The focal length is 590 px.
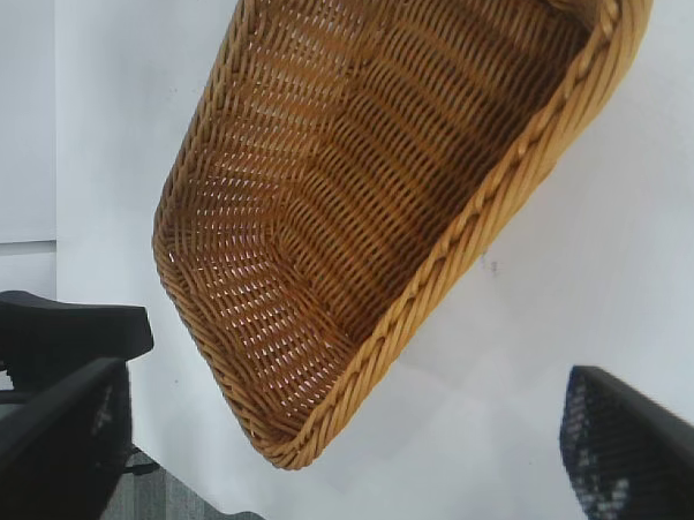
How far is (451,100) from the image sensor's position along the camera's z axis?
30.9 cm

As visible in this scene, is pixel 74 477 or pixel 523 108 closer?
pixel 74 477

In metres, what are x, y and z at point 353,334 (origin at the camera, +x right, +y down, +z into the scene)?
(0.004, 0.046, 0.360)

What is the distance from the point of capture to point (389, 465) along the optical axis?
0.353 metres

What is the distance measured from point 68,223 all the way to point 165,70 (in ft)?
0.785

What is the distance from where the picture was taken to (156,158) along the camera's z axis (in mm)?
517

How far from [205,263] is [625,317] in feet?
0.764

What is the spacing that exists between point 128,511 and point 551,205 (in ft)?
7.044

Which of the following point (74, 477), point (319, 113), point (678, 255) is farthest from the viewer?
point (319, 113)

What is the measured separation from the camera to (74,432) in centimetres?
9.8

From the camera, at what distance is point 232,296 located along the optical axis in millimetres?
359

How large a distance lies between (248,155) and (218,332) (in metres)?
0.107

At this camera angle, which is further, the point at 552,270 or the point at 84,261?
the point at 84,261

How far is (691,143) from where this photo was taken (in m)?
0.239

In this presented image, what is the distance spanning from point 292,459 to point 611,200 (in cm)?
18.5

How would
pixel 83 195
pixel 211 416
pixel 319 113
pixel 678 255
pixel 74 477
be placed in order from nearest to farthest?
pixel 74 477 → pixel 678 255 → pixel 319 113 → pixel 211 416 → pixel 83 195

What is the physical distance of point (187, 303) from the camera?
34.6 centimetres

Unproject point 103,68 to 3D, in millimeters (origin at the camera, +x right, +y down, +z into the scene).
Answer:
(-233, -183, 568)

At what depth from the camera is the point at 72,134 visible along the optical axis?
2.036ft

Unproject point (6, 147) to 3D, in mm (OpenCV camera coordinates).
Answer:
(-377, -125, 659)

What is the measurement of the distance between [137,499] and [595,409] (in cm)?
217.5

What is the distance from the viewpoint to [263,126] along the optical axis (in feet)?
1.136

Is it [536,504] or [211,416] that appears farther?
[211,416]
